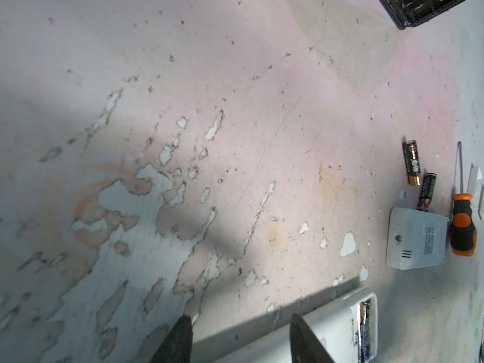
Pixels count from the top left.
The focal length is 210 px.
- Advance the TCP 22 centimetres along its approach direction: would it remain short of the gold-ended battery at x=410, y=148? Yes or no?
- No
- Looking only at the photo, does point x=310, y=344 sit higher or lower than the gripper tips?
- Lower
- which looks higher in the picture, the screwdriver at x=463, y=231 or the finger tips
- The screwdriver at x=463, y=231
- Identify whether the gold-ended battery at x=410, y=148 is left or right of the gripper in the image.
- Right
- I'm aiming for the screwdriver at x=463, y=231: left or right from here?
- Right
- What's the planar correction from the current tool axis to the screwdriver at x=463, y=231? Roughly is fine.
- 31 centimetres right, then 7 centimetres down
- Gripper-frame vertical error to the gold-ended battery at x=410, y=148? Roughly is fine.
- 4 centimetres up
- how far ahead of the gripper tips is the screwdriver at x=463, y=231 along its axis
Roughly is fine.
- ~17 centimetres
